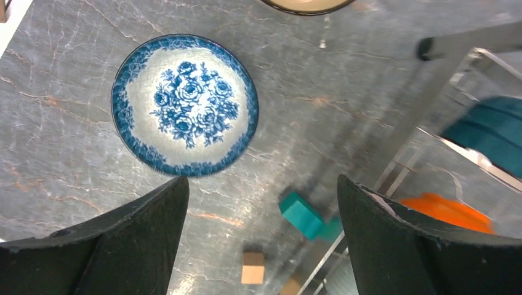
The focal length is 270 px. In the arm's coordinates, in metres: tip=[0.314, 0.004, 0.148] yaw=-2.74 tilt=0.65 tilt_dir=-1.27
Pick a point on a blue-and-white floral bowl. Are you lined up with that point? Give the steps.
Blue-and-white floral bowl: at (185, 106)
Spot straight below the gripper: (252, 134)
Gap right in the picture ≈ -0.066 m
Gap up in the picture ≈ 0.032 m
Picture right, in the arm's axes = (cos(yaw), sin(yaw)) = (cos(-2.74), sin(-2.74)) = (-0.920, -0.391)
Picture up, in the arm's axes = (-sin(yaw), cos(yaw)) = (0.391, -0.920)
Move = gap right * picture right + gap up * picture up = -0.066 * (-0.920, -0.391) + 0.032 * (0.391, -0.920) = (0.073, -0.004) m
Target = tip + move = (0.314, 0.004) + (0.073, -0.004) = (0.387, 0.000) m
Length of the move = sqrt(0.073^2 + (-0.004)^2) = 0.073 m
Lined up (within 0.02 m)? 0.073 >= 0.02, so no
